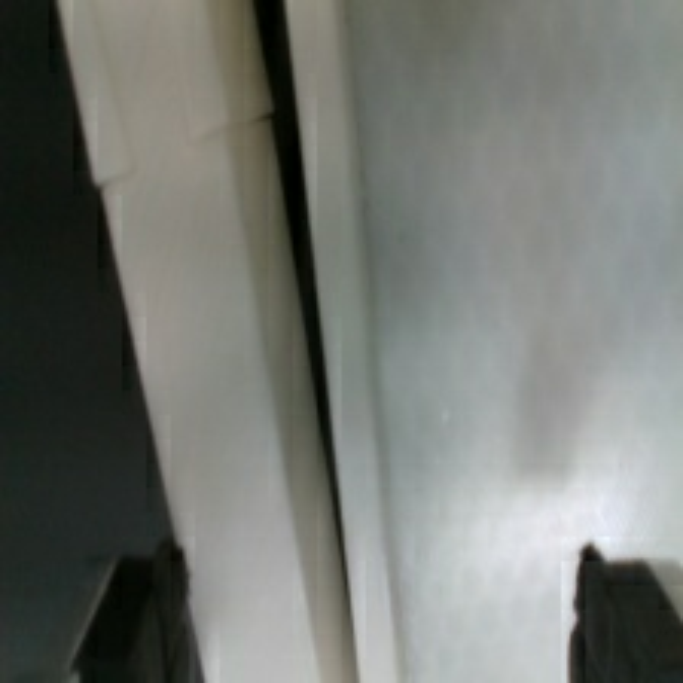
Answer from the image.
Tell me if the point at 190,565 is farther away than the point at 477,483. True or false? False.
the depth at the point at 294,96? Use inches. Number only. 3.4
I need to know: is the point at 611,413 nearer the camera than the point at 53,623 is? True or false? True.
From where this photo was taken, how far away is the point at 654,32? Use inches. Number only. 3.5
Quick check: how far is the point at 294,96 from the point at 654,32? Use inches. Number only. 2.6
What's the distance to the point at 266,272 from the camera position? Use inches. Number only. 3.1
